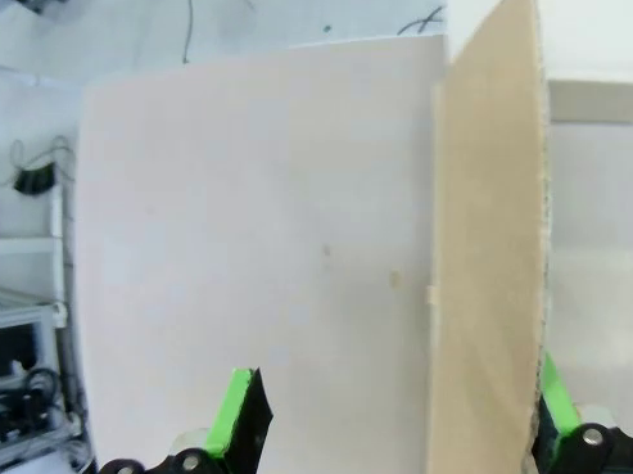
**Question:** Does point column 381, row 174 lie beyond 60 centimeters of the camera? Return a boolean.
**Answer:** False

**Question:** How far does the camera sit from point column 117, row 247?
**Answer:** Roughly 46.7 centimeters.

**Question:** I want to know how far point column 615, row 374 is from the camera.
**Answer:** Roughly 27.8 centimeters.

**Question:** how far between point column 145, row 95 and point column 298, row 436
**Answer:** Roughly 36.3 centimeters.

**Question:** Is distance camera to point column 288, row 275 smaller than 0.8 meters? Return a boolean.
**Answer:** True

